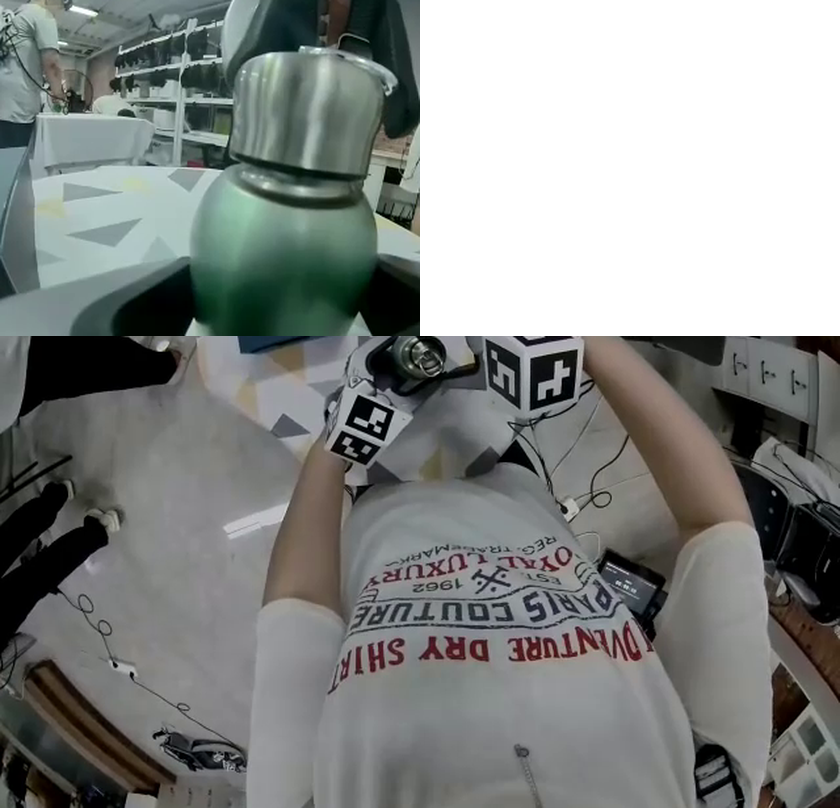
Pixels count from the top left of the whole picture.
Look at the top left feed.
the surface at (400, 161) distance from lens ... 1.1 m
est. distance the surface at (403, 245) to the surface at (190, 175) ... 0.4 m
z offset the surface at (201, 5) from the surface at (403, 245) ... 2.6 m
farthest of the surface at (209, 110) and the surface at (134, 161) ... the surface at (209, 110)
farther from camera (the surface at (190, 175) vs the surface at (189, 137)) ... the surface at (189, 137)
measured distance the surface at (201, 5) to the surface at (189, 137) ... 2.2 m
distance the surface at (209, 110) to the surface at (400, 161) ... 2.2 m
